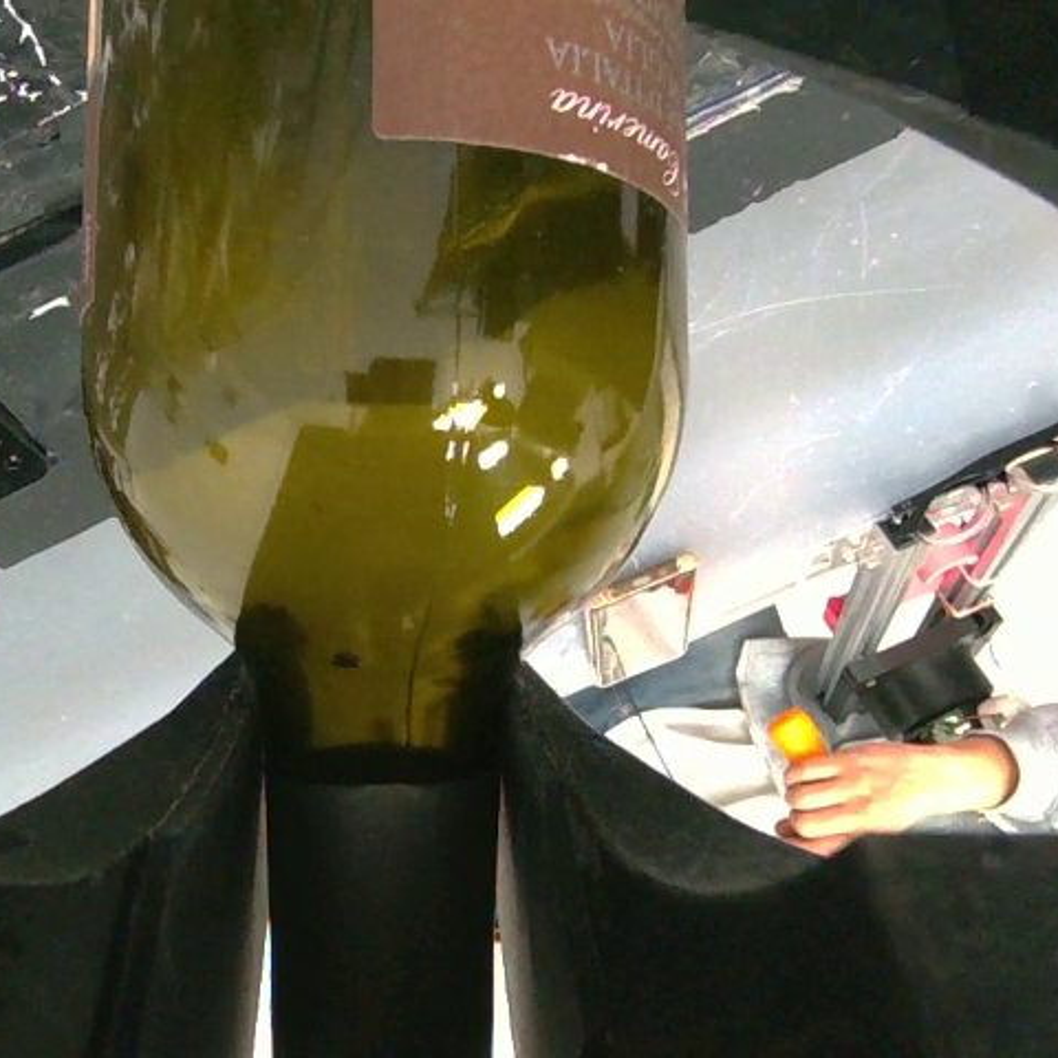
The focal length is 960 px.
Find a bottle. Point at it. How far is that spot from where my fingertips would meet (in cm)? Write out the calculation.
Where the fingertips would meet: pixel (381, 652), depth ≈ 14.9 cm
Bottle: pixel (384, 281), depth ≈ 9.2 cm
Forward = object depth − fingertip depth = 9.2 − 14.9 = -5.7 cm
Right of the fingertips ≈ 0.1 cm
Down from the fingertips ≈ -4.3 cm
Total distance = √(forward² + right² + down²) = √((-5.7)² + 0.1² + (-4.3)²) = 7.1 cm
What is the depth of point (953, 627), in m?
0.942
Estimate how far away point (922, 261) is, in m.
0.437
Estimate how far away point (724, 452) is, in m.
0.529
